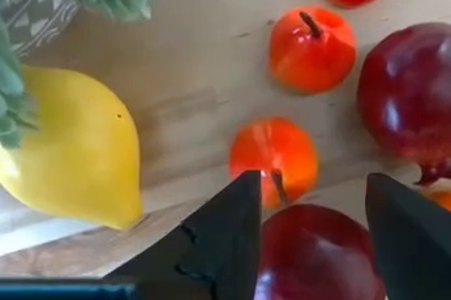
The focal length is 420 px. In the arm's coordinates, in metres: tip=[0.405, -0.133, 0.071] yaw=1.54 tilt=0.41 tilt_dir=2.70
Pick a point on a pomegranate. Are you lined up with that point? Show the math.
Pomegranate: pixel (432, 86)
Spot straight below the gripper: (286, 175)
Offset right in the image ~ 0.043 m
Offset up in the image ~ 0.029 m
Image right, in the arm's axes = (cos(yaw), sin(yaw)) = (cos(1.54), sin(1.54)) = (0.031, 1.000)
Image up, in the arm's axes = (-sin(yaw), cos(yaw)) = (-1.000, 0.031)
Move = offset right * image right + offset up * image up = 0.043 * (0.031, 1.000) + 0.029 * (-1.000, 0.031) = (-0.028, 0.044) m
Goal = tip + move = (0.405, -0.133) + (-0.028, 0.044) = (0.377, -0.089) m
Length of the move = sqrt((-0.028)**2 + 0.044**2) = 0.052 m
Lined up (within 0.02 m)? 0.052 >= 0.02, so no
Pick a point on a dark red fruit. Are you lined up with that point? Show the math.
Dark red fruit: pixel (318, 269)
Spot straight below the gripper: (286, 175)
Offset right in the image ~ 0.008 m
Offset up in the image ~ -0.027 m
Image right, in the arm's axes = (cos(yaw), sin(yaw)) = (cos(1.54), sin(1.54)) = (0.031, 1.000)
Image up, in the arm's axes = (-sin(yaw), cos(yaw)) = (-1.000, 0.031)
Move = offset right * image right + offset up * image up = 0.008 * (0.031, 1.000) + (-0.027) * (-1.000, 0.031) = (0.027, 0.007) m
Goal = tip + move = (0.405, -0.133) + (0.027, 0.007) = (0.432, -0.126) m
Length of the move = sqrt(0.027**2 + 0.007**2) = 0.028 m
Lined up (within 0.02 m)? 0.028 >= 0.02, so no
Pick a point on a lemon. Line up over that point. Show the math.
Lemon: pixel (77, 145)
Spot straight below the gripper: (286, 175)
Offset right in the image ~ -0.066 m
Offset up in the image ~ 0.011 m
Image right, in the arm's axes = (cos(yaw), sin(yaw)) = (cos(1.54), sin(1.54)) = (0.031, 1.000)
Image up, in the arm's axes = (-sin(yaw), cos(yaw)) = (-1.000, 0.031)
Move = offset right * image right + offset up * image up = -0.066 * (0.031, 1.000) + 0.011 * (-1.000, 0.031) = (-0.013, -0.066) m
Goal = tip + move = (0.405, -0.133) + (-0.013, -0.066) = (0.392, -0.199) m
Length of the move = sqrt((-0.013)**2 + (-0.066)**2) = 0.067 m
Already lined up (within 0.02 m)? 0.067 >= 0.02, so no
